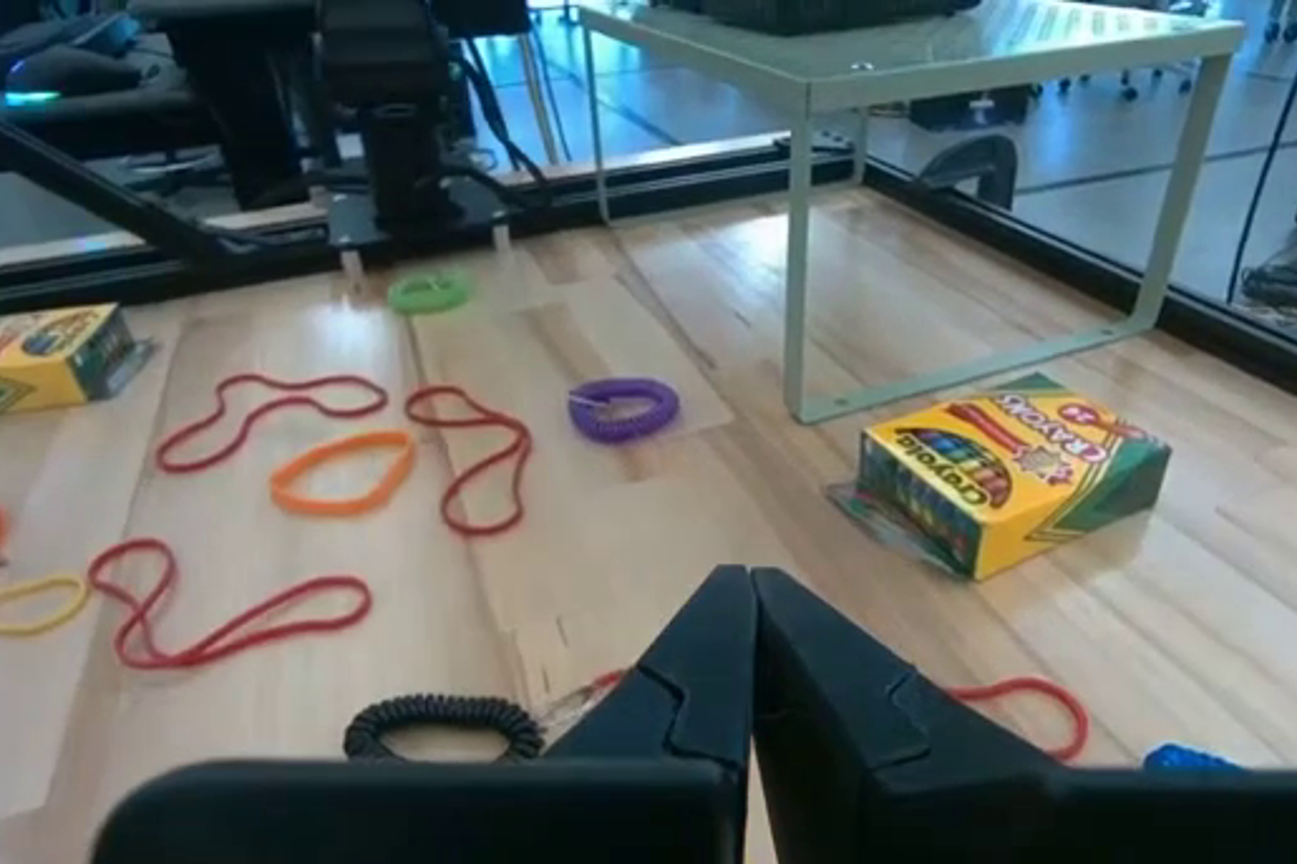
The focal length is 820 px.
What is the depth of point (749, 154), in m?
0.723
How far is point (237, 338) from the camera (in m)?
0.496
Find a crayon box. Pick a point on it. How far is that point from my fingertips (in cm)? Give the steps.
Where the fingertips would meet: pixel (762, 599), depth ≈ 10.9 cm
Crayon box: pixel (1011, 472), depth ≈ 30.8 cm
Forward = object depth - fingertip depth = 30.8 - 10.9 = 19.9 cm
Right of the fingertips ≈ 11.3 cm
Down from the fingertips ≈ -1.4 cm
Total distance = √(forward² + right² + down²) = √(19.9² + 11.3² + (-1.4)²) = 22.9 cm
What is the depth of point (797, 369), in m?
0.378
